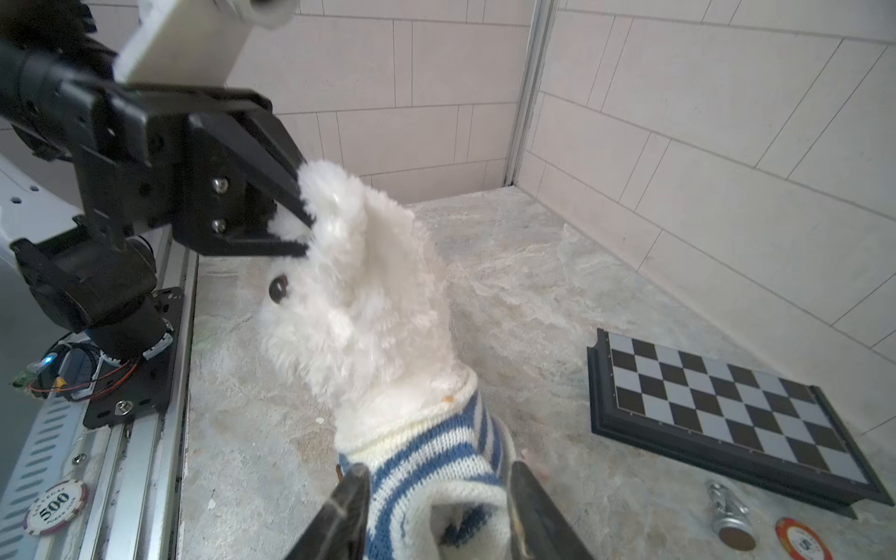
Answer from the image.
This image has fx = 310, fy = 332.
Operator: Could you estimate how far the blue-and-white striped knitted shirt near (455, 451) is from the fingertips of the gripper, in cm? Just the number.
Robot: 5.3
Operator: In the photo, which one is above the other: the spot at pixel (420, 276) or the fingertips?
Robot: the spot at pixel (420, 276)
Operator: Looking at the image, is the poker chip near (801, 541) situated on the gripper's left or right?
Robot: right
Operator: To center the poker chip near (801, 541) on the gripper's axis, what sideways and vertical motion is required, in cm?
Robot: right 34.9, down 23.1
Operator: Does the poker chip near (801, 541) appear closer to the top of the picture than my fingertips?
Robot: no
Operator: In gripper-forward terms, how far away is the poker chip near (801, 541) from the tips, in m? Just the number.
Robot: 0.103
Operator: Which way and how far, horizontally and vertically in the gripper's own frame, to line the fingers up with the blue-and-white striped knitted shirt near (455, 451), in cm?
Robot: right 1.2, down 3.5
